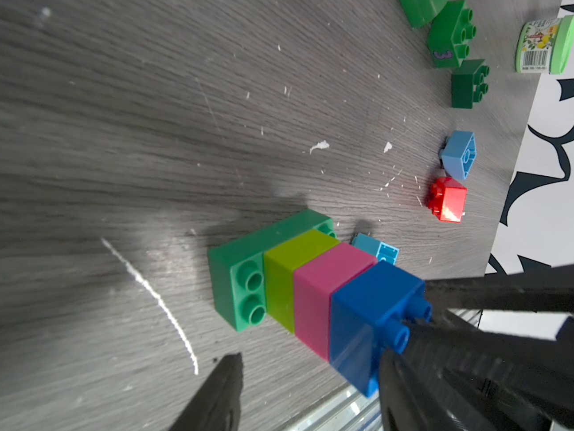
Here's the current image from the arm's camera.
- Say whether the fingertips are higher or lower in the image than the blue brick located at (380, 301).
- Lower
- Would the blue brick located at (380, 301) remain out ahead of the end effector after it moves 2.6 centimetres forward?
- No
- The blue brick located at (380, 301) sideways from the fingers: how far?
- Right 2.5 centimetres
